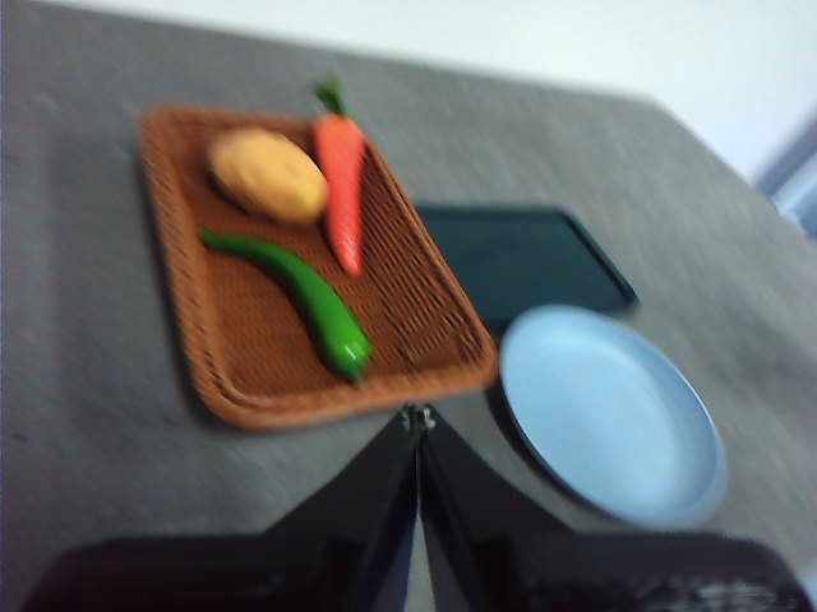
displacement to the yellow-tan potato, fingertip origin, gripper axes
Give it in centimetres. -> 11.1 centimetres left, 1.3 centimetres up and 32.9 centimetres forward, gripper frame.
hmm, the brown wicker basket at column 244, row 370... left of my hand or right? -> Should be left.
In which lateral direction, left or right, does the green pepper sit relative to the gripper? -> Going by the photo, left.
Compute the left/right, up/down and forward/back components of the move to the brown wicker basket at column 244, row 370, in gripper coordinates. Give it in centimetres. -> The fingertips will meet the brown wicker basket at column 244, row 370 after a gripper-frame move of 11.1 centimetres left, 9.7 centimetres down and 22.0 centimetres forward.
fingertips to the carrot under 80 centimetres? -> yes
